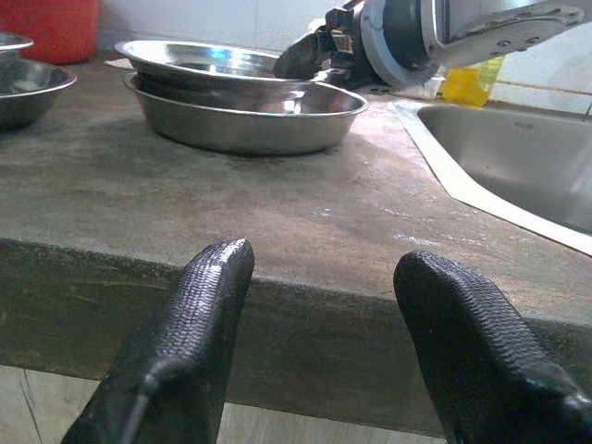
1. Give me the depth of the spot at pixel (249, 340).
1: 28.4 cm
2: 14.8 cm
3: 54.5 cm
2
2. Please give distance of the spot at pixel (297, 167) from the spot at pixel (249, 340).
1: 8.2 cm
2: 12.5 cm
2
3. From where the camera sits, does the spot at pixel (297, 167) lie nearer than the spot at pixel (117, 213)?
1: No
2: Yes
1
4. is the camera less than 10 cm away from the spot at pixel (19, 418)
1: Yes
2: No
2
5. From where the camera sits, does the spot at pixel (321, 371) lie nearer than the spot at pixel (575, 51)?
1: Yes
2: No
1
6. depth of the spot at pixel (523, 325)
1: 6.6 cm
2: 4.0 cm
1
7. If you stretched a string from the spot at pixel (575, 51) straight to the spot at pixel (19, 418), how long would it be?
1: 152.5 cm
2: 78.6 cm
2
